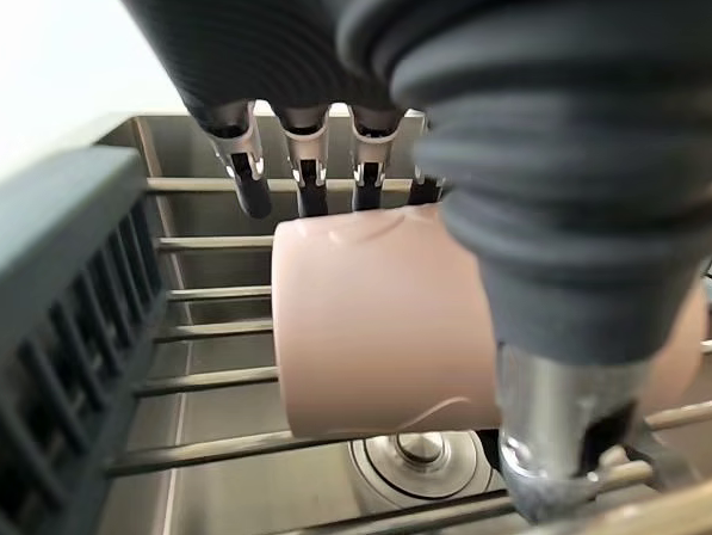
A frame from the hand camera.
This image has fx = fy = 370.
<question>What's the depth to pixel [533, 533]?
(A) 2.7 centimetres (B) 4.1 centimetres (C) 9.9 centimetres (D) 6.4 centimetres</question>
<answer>(D)</answer>
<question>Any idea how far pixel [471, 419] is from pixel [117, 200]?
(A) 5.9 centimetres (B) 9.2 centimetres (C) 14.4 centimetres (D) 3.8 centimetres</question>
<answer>(C)</answer>
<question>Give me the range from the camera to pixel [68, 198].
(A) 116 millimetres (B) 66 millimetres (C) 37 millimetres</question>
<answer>(A)</answer>
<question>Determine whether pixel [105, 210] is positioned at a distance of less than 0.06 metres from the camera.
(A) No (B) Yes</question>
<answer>(A)</answer>
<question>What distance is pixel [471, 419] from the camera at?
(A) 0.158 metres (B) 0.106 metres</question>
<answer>(B)</answer>
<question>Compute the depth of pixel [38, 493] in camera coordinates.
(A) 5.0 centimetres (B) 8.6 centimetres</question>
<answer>(B)</answer>
